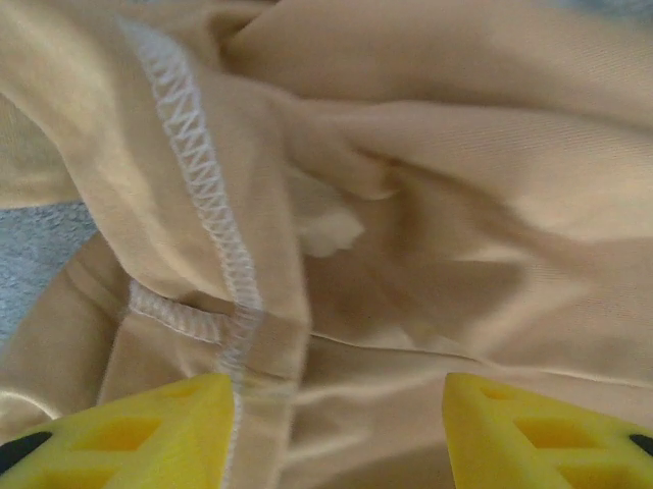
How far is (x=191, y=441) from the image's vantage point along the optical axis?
0.07 meters

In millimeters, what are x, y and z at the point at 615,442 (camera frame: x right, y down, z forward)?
(44, 30, 61)

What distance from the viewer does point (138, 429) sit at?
0.236 feet

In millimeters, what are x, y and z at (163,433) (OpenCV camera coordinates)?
(-27, 30, 64)

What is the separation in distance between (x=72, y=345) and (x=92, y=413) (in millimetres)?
45

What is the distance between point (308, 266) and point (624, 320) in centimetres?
8.9

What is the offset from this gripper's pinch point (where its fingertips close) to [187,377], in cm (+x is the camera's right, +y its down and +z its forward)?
(-3.8, -0.1, 0.8)

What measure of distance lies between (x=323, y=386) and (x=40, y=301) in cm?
8.1

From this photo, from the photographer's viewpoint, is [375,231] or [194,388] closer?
[194,388]

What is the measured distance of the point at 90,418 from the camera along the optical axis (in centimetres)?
6.9

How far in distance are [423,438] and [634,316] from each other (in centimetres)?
6.9

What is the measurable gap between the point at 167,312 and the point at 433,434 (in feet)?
0.27

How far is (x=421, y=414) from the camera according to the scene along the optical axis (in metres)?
0.12

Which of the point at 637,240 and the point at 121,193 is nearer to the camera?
the point at 121,193

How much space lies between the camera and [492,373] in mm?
107

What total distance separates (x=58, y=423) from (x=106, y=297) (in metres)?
0.05

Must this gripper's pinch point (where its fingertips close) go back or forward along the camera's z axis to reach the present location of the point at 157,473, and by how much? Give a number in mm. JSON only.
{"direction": "back", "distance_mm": 35}

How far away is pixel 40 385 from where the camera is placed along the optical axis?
0.10 metres

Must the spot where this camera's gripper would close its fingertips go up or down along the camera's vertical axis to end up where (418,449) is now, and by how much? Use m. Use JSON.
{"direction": "down", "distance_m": 0.027}

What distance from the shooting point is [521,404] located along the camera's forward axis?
0.07 meters

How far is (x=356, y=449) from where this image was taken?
0.12m

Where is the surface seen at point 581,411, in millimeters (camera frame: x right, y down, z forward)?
(45, 30, 71)

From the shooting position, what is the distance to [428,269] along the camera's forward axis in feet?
0.34

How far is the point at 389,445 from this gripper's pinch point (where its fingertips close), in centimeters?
3.9

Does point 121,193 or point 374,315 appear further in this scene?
point 374,315
